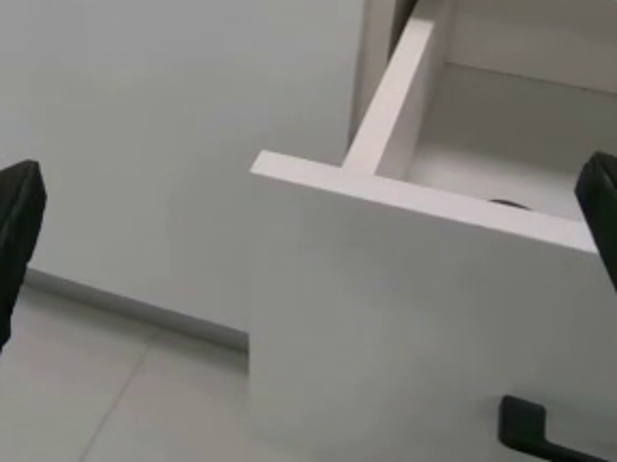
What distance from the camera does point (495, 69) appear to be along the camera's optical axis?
2.265 ft

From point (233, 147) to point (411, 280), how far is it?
309 millimetres

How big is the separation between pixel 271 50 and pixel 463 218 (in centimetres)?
28.3

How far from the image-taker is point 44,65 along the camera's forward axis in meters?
0.595

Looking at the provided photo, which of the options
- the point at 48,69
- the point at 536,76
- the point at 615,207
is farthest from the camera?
the point at 536,76

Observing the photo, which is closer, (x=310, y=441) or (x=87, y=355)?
(x=310, y=441)

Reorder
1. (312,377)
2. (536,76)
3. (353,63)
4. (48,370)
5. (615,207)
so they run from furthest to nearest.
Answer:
(48,370), (536,76), (353,63), (312,377), (615,207)

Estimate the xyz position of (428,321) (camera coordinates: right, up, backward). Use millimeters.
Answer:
(55, -42, -334)

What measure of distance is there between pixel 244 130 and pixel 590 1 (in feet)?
1.066

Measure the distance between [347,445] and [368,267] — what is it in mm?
140

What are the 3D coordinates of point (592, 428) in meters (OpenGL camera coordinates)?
(0.135, -0.095, -0.348)

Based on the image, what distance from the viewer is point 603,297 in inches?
11.73

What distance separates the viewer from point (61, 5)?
0.554 metres

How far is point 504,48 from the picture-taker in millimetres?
677

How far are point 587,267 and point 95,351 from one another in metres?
0.639

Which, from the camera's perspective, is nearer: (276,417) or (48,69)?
(276,417)

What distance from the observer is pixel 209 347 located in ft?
2.668

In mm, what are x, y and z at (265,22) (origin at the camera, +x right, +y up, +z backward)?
(-34, 153, -517)

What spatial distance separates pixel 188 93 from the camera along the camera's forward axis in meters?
0.572

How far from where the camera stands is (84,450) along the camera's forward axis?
0.722 metres

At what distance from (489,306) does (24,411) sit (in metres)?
0.604

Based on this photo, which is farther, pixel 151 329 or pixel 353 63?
pixel 151 329

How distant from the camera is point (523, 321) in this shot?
1.045 feet
